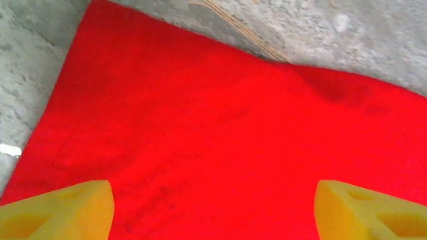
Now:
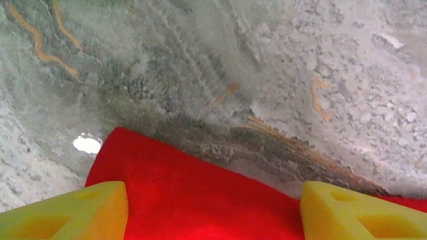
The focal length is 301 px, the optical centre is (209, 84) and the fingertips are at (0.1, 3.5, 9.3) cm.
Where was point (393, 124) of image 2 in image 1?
[294, 10]
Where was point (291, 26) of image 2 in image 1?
out of view
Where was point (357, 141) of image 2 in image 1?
[273, 21]
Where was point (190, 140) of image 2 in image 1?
[157, 12]
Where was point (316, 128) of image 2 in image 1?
[248, 8]
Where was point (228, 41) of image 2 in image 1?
out of view
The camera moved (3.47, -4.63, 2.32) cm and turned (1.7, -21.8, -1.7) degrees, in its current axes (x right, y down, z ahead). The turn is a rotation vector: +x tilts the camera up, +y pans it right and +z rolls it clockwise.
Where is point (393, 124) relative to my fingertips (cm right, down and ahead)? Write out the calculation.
Match in image 1: (294, 10)
Lens distortion: small
With the camera's turn undone = (294, 10) rotated by (-1.7, 21.8, 1.7) degrees = (442, 10)
Parallax in y = 10 - 124 = -114 px
Pixels from centre = 10 - 84 = -74 px
Depth = (focal length × move down - pixels from centre × move ahead) / parallax = (301 × (-4.63) - (-74) × 2.32) / (-114) = (-1393.63 - (-171.68)) / (-114) = -1221.95 / (-114) = 10.7 cm
Right of the camera = (x - centre x) × depth / focal length = (393 - 209) × 10.7 / 301 = 6.5 cm
Down from the camera = (y - centre y) × depth / focal length = (124 - 84) × 10.7 / 301 = 1.4 cm
From the fingertips = (right, down, depth) - fingertips = (6.5, 1.4, 10.7) - (0.1, 3.5, 9.3) = (6.4, -2.1, 1.4) cm
Between the fingers? no
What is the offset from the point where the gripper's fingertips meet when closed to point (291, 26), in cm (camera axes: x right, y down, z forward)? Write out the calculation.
Match in image 1: out of view, so can't triangulate
Depth ≈ 9.4 cm
Right of the camera = (x - centre x) × depth / focal length = (291 - 209) × 9.4 / 301 = 2.6 cm
Down from the camera = (y - centre y) × depth / focal length = (26 - 84) × 9.4 / 301 = -1.8 cm
From the fingertips = (right, down, depth) - fingertips = (2.6, -1.8, 9.4) - (0.1, 3.5, 9.3) = (2.5, -5.3, 0.1) cm
Between the fingers? no
